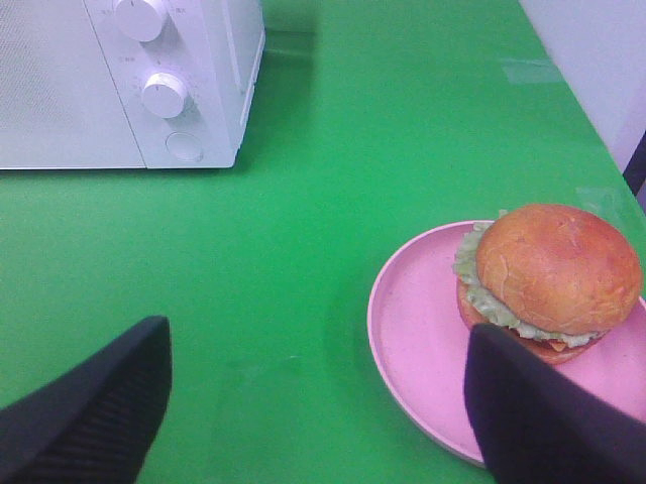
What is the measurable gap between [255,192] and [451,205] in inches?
7.73

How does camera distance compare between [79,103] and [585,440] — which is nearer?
[585,440]

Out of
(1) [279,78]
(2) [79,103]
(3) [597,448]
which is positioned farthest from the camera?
(1) [279,78]

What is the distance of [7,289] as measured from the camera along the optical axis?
1.438 ft

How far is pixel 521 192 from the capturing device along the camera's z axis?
50.8cm

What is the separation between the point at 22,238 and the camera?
479mm

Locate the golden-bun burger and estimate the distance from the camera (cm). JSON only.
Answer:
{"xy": [555, 273], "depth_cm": 31.9}

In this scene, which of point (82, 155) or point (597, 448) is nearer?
point (597, 448)

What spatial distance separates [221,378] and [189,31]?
0.28m

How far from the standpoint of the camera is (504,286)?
33.5 centimetres

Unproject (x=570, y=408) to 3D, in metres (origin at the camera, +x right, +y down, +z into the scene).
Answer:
(0.039, 0.029, 0.081)

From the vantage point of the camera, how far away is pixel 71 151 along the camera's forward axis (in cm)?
50.5

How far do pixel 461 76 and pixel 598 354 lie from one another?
0.40 metres

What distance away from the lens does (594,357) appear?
0.38 metres

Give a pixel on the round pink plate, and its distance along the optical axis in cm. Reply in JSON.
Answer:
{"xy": [414, 334], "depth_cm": 39.7}

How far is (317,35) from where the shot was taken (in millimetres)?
732

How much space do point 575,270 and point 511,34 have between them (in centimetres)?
51.2

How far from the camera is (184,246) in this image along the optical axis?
1.529ft

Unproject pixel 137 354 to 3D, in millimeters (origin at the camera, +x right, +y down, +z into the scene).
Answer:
(-35, 25, 96)
